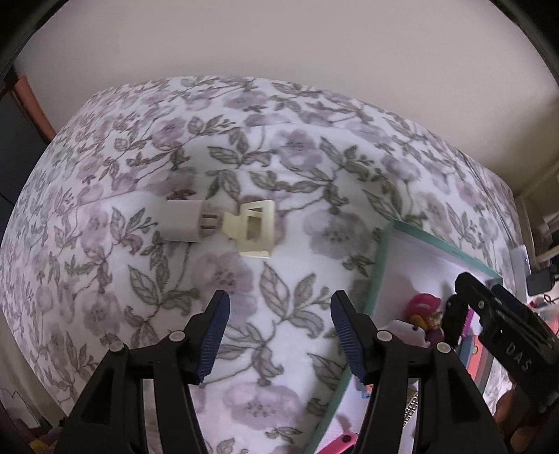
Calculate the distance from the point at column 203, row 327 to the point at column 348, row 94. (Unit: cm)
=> About 42.4 cm.
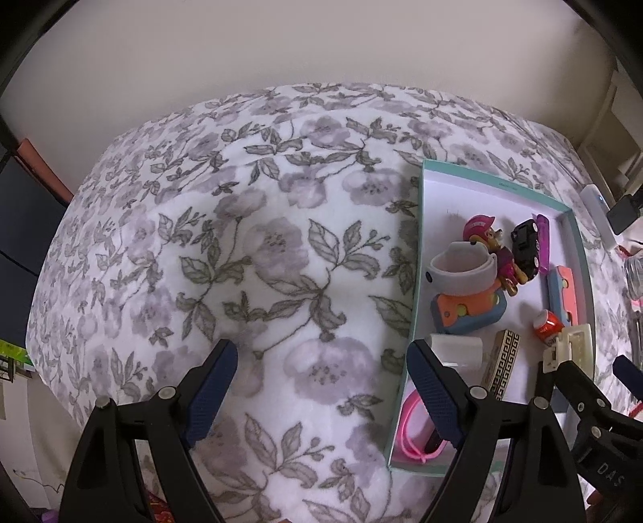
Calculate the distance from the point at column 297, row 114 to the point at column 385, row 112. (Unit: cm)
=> About 13.9 cm.
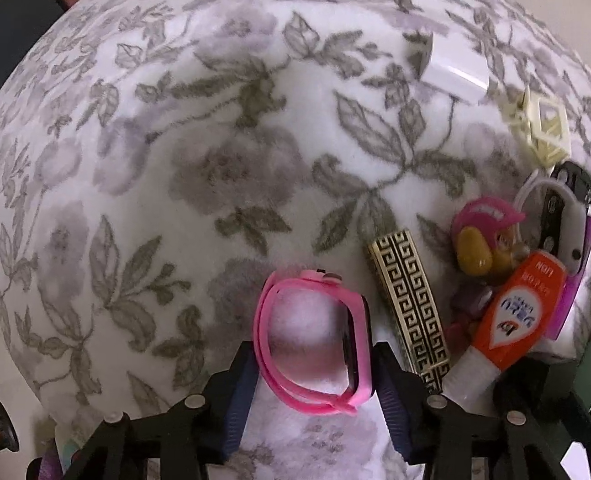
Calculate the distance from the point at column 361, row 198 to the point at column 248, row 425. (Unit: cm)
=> About 12.8 cm.
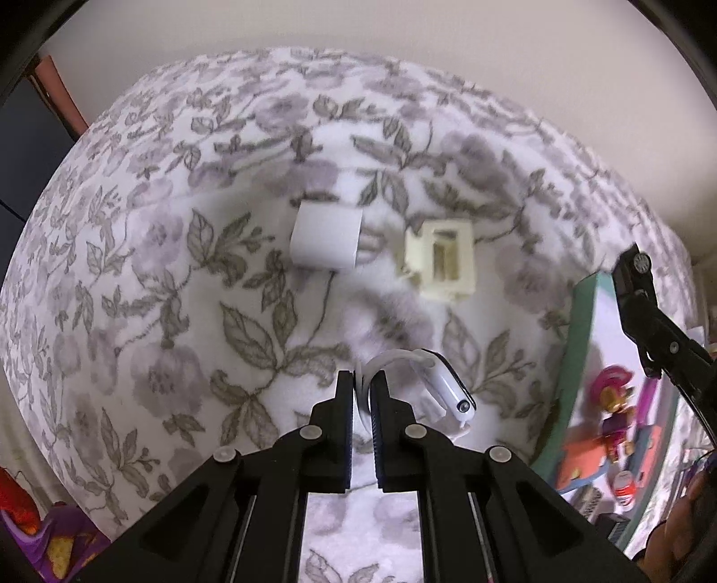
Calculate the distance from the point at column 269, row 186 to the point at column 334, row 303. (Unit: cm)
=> About 11.3 cm.
